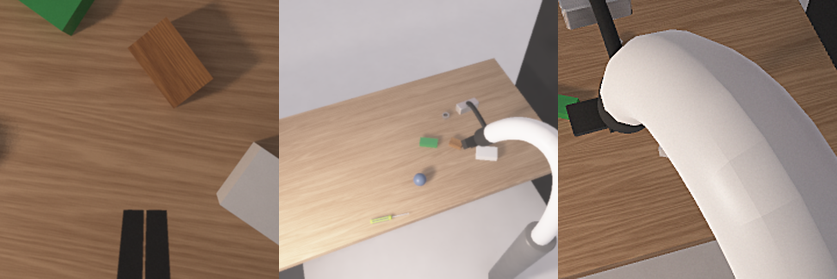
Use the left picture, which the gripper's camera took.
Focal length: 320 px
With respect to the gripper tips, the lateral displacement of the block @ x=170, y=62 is 14 mm to the right.
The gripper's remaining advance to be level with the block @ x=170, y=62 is 103 mm.
